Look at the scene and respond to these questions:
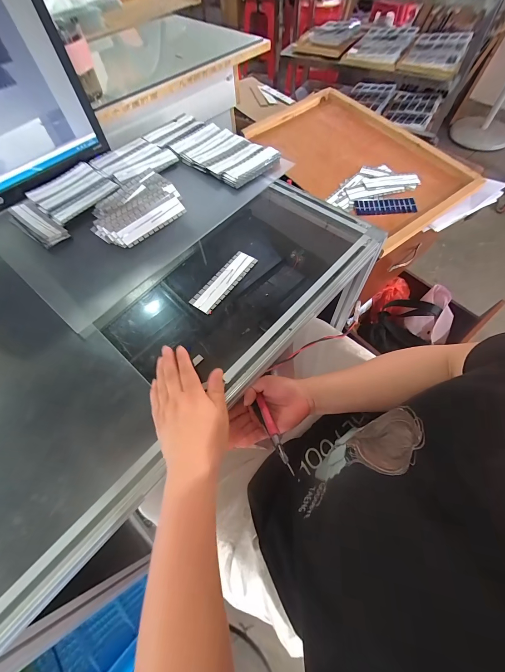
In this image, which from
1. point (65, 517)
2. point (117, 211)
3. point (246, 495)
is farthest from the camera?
point (117, 211)

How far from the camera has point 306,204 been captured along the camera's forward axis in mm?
508

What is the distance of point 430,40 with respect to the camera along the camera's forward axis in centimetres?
155.3

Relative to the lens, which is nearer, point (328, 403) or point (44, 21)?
point (328, 403)

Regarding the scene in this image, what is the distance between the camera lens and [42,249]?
464 millimetres

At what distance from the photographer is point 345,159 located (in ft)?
2.137

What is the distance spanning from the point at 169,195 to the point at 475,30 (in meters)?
2.241

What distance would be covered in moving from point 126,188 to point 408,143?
0.648 metres

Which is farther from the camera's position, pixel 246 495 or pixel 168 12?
pixel 168 12

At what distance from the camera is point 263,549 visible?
1.157ft

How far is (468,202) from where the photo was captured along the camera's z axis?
22.82 inches

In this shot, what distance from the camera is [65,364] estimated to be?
36.6cm

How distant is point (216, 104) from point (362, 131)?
468mm

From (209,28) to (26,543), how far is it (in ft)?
4.534

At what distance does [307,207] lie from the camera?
1.667 feet

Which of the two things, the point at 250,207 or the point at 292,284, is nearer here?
the point at 250,207

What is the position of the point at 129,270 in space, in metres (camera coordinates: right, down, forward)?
(-0.200, -0.108, 0.438)

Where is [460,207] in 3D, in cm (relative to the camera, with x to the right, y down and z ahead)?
(44.9, -27.7, 58.1)

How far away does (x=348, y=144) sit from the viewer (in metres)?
0.660

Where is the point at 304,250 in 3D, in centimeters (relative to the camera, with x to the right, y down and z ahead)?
(10.9, -18.2, 57.0)

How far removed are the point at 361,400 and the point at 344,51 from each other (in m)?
2.241

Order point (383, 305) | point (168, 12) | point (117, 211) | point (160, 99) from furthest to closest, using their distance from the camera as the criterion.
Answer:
point (168, 12) > point (383, 305) > point (160, 99) > point (117, 211)

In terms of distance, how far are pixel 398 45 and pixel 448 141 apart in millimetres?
710
